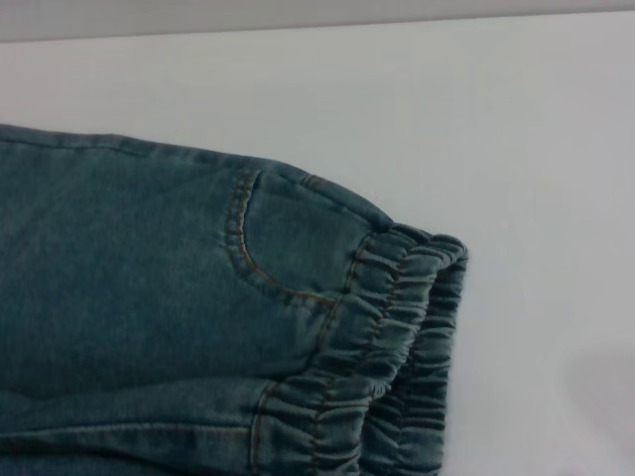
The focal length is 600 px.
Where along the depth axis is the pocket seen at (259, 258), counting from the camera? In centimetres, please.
32.3 centimetres
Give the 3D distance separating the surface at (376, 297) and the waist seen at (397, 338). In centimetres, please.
2.6 centimetres
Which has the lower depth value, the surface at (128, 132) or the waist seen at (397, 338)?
the waist seen at (397, 338)
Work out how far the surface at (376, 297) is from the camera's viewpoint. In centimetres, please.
29.0 centimetres
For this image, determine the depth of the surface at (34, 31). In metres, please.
0.468 metres
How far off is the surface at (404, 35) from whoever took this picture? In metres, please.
0.420 metres
